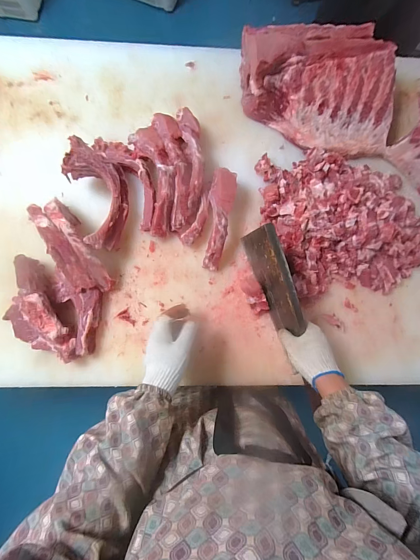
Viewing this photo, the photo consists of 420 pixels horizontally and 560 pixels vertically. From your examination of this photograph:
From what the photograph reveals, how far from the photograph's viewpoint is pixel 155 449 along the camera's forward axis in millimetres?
391

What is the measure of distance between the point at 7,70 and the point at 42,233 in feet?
1.411

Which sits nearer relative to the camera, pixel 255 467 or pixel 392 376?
pixel 255 467

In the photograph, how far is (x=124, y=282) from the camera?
1.957 ft

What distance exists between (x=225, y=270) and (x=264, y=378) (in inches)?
9.90

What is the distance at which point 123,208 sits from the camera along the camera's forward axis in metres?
0.572

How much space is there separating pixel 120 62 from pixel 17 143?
309 mm

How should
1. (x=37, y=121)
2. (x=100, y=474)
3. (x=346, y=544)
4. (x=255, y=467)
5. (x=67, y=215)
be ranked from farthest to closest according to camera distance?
(x=37, y=121)
(x=67, y=215)
(x=100, y=474)
(x=255, y=467)
(x=346, y=544)

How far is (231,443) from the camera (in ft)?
1.317

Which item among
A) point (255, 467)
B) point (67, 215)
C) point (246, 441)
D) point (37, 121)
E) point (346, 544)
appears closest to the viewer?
point (346, 544)

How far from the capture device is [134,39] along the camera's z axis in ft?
4.791

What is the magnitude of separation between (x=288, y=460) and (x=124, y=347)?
0.377m

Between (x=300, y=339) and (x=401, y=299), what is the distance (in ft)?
1.021

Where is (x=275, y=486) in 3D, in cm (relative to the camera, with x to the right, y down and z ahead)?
(6.5, 20.5, 26.5)

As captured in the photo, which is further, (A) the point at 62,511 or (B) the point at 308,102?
(B) the point at 308,102

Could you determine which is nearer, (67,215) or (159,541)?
(159,541)

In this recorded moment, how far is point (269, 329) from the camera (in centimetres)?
60.5

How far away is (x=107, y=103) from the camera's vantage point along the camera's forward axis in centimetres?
62.4

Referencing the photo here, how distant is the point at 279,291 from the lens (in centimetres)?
52.1

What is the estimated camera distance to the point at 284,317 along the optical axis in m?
0.541

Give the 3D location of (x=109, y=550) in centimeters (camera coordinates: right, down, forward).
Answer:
(-11.9, 32.0, 31.6)

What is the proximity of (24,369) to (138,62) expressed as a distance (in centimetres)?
75.5

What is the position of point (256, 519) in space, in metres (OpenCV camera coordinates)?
(0.039, 0.204, 0.229)
